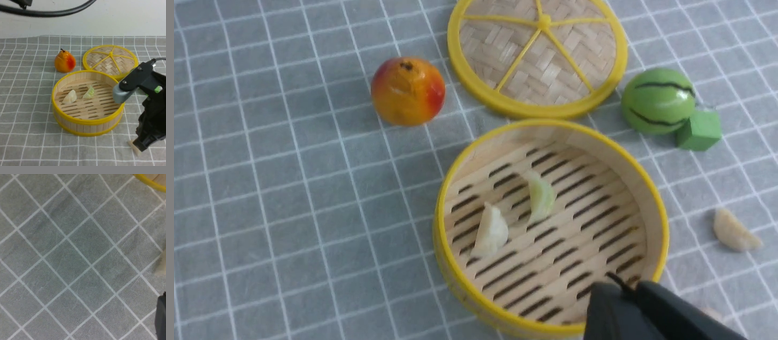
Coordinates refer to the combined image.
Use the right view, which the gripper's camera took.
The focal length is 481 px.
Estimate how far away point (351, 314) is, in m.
0.48
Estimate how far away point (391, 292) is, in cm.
48.9
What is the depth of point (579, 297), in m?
0.48
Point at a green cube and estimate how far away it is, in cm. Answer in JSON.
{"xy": [698, 130], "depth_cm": 55.3}
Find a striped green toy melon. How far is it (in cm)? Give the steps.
Pixel: (658, 101)
Edge pixels: (658, 68), (658, 134)
Apparent span = 134 − 68 = 66 px
Physical span ≈ 7.3 cm
Depth = focal length × physical span ÷ apparent span = 481 × 7.3 ÷ 66 = 53.2 cm
